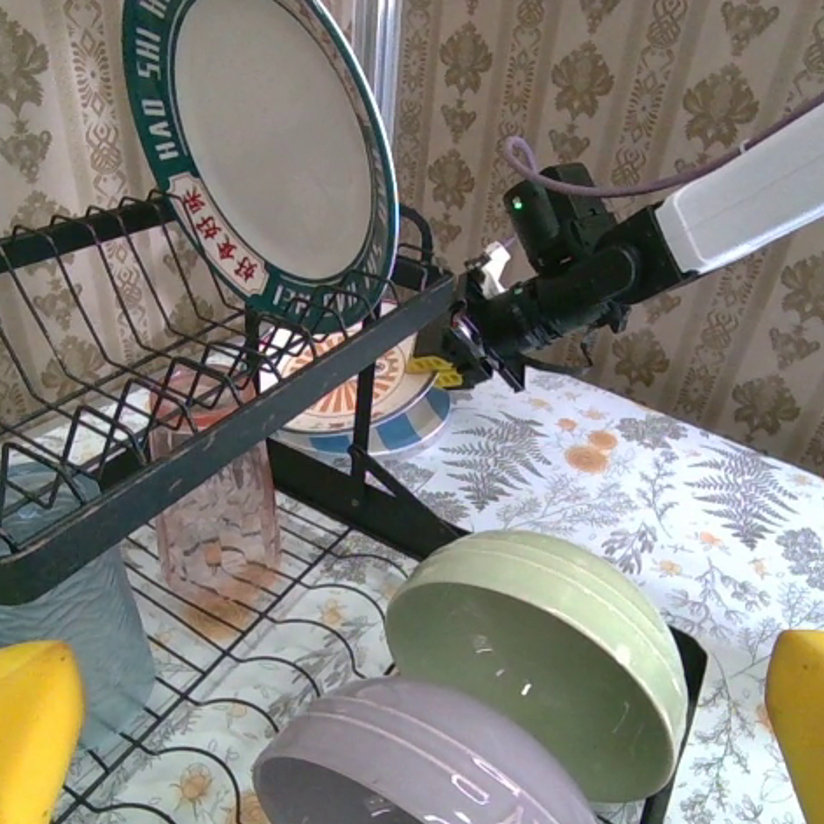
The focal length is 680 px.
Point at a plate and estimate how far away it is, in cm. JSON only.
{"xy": [254, 112], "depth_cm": 35.2}
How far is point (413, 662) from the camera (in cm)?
38.4
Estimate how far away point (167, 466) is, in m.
0.215
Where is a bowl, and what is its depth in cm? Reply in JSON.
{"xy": [391, 756], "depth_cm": 22.9}
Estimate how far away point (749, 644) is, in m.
0.487
